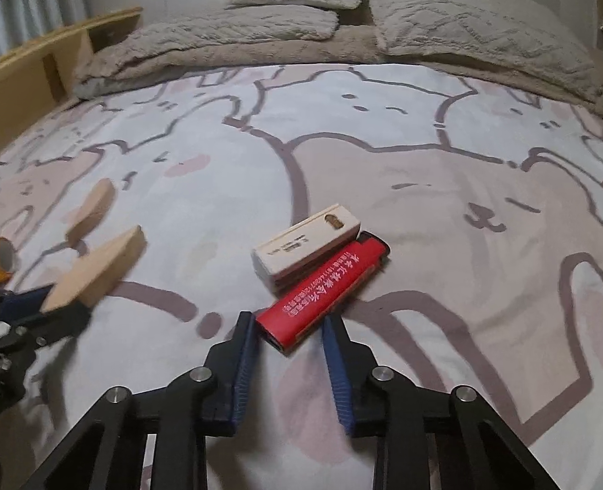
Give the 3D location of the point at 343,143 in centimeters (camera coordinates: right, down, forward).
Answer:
(3.8, -9.0, 23.9)

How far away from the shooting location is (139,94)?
510mm

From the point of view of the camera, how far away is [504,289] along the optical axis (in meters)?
0.123

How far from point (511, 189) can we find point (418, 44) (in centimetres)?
47.2

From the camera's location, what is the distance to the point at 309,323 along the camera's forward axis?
0.115 metres

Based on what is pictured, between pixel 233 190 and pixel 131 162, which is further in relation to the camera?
pixel 131 162

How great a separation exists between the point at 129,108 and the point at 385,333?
1.991ft

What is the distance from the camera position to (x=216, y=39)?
0.533 metres

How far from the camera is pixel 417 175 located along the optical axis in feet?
0.655

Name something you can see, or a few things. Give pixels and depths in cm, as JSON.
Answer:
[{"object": "red lighter", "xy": [324, 291], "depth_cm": 12.3}, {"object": "small pale wooden box", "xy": [305, 249], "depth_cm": 13.2}]

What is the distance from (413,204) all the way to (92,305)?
0.215 m

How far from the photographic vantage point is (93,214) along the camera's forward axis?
0.635 ft

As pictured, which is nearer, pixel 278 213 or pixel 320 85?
pixel 278 213

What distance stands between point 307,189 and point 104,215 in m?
0.178

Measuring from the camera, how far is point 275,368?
0.357 feet

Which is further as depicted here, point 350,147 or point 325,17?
point 325,17

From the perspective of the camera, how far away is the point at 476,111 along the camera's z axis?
0.959 ft

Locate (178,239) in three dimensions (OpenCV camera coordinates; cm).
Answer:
(-7.9, -0.4, 17.0)
